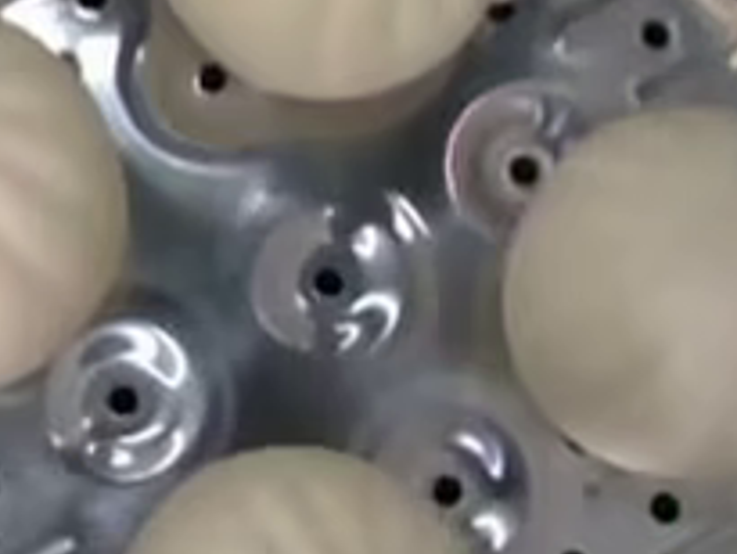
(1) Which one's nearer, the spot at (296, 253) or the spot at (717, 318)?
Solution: spot at (717, 318)
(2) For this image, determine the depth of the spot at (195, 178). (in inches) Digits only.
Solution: 10.3
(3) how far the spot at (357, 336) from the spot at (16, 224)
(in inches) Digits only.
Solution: 3.1
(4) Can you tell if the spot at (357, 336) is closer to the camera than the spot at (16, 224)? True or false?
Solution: False.
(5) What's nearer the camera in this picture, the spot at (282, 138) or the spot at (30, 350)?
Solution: spot at (30, 350)
